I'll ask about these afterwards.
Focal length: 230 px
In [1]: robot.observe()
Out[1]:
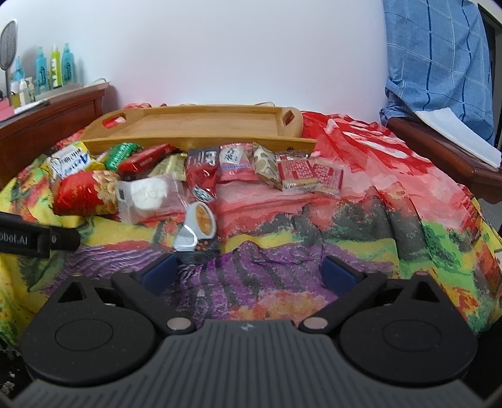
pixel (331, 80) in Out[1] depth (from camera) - 0.638 m
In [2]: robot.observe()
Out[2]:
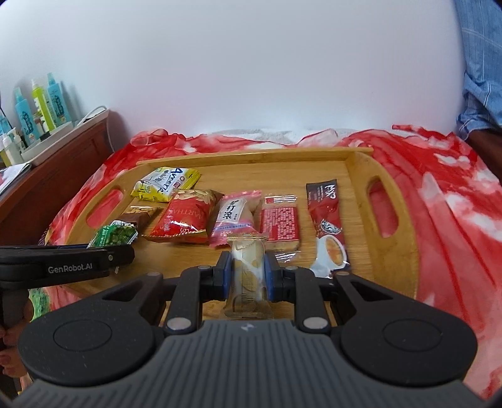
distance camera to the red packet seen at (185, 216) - 0.208 m
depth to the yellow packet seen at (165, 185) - 0.298 m
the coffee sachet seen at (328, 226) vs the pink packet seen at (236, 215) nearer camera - the coffee sachet
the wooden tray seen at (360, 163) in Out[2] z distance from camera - 0.266 m
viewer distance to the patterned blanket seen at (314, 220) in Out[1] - 0.191 m
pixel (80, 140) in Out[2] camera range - 0.452 m
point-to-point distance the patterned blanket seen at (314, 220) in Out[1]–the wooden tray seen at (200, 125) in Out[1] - 0.286 m
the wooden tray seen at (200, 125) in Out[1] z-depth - 0.392 m
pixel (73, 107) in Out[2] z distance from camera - 0.590 m
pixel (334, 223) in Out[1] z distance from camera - 0.187 m
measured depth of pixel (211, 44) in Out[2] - 0.445 m
